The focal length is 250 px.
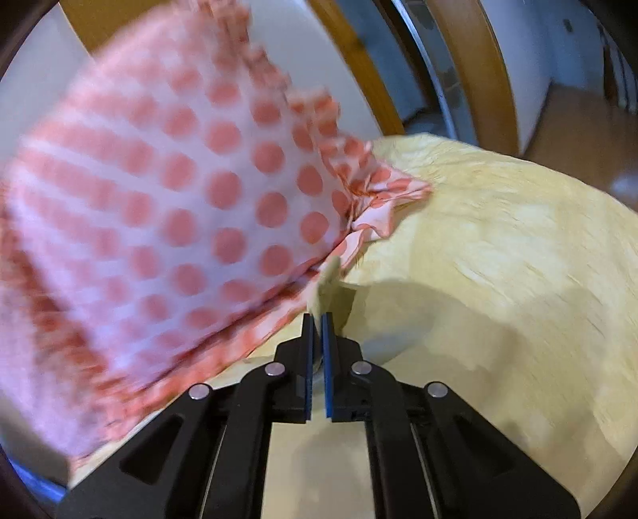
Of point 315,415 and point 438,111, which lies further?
point 438,111

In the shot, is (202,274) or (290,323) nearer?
(202,274)

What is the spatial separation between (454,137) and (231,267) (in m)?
1.324

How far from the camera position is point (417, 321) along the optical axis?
13.4 cm

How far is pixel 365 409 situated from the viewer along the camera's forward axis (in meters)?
0.066

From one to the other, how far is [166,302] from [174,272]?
2.7 centimetres

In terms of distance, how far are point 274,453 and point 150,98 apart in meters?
0.266

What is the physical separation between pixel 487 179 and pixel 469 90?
49.07 inches

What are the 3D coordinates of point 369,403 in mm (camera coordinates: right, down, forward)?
(16, 44, 67)

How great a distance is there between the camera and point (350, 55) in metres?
0.326

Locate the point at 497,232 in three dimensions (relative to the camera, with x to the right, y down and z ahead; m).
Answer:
(0.123, -0.020, 0.136)

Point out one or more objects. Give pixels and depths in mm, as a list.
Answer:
- pale yellow bedcover (499, 260): 124 mm

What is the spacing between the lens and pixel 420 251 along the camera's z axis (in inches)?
6.44

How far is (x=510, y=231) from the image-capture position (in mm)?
129

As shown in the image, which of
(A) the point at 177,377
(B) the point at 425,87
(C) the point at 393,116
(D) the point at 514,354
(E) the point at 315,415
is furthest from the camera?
(B) the point at 425,87

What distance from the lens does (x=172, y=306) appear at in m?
0.165

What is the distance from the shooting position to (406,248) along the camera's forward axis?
17.2cm

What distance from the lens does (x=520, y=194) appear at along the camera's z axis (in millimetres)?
139
